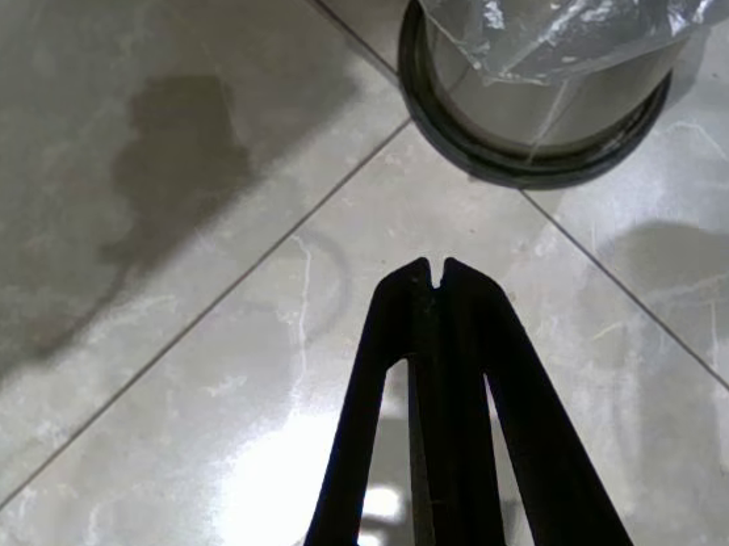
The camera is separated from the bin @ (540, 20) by 432mm.
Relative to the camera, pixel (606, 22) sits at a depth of 426mm.
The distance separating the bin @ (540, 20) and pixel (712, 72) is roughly 385mm.
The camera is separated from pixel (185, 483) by 664mm.
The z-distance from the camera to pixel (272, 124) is 738mm.
